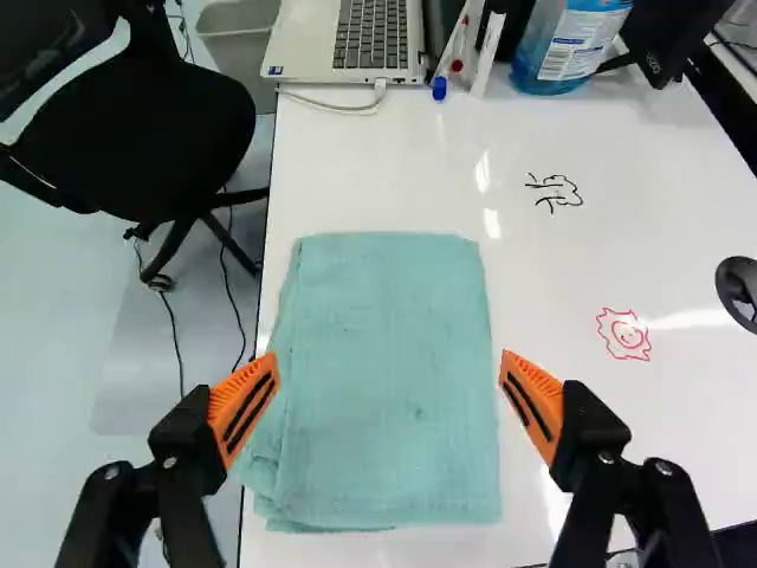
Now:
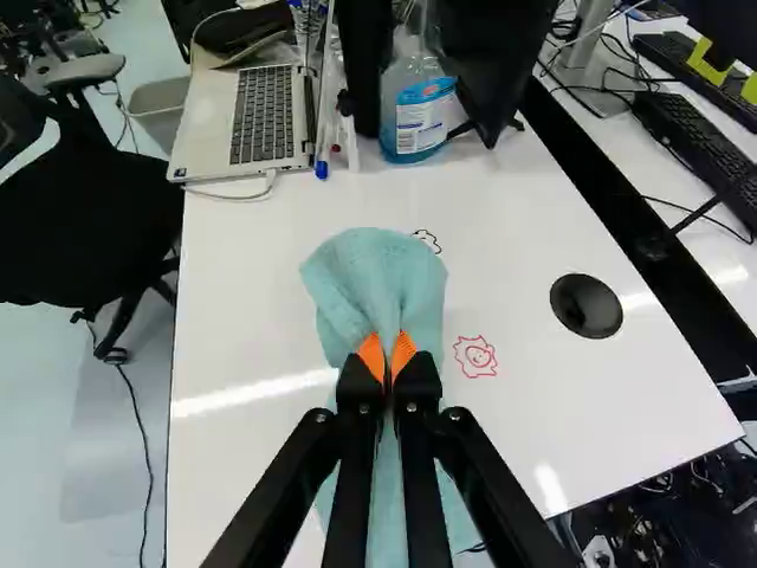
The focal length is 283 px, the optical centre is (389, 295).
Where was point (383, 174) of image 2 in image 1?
[513, 103]
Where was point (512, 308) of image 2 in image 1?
[670, 284]
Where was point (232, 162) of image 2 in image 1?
[335, 66]
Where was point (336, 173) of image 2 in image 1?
[455, 95]
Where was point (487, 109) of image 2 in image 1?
[666, 37]
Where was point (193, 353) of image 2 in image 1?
[285, 274]
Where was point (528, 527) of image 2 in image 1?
on the gripper
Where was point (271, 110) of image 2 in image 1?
[382, 14]
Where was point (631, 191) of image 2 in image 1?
out of view
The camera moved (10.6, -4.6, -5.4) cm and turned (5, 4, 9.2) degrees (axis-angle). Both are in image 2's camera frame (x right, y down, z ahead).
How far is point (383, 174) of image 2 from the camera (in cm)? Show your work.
In image 1: (513, 103)
Lens distortion: small
With the camera's turn undone = (513, 103) rotated by (-5, -4, -9.2) degrees = (457, 127)
Disparity in x = 457 − 383 = 74 px
Pixels from centre = 457 − 389 = 68 px
Depth = (focal length × move right − pixels from centre × move ahead) / disparity = (283 × 10.6 − 68 × (-5.4)) / 74 = (2999.8 − (-367.2)) / 74 = 3367 / 74 = 45.5 cm
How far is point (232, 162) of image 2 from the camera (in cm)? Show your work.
In image 1: (335, 66)
Lens distortion: small
With the camera's turn undone = (335, 66) rotated by (-5, -4, -9.2) degrees = (286, 113)
Disparity in x = 286 − 232 = 54 px
Pixels from centre = 286 − 389 = -103 px
Depth = (focal length × move right − pixels from centre × move ahead) / disparity = (283 × 10.6 − (-103) × (-5.4)) / 54 = (2999.8 − 556.2) / 54 = 2443.6 / 54 = 45.3 cm
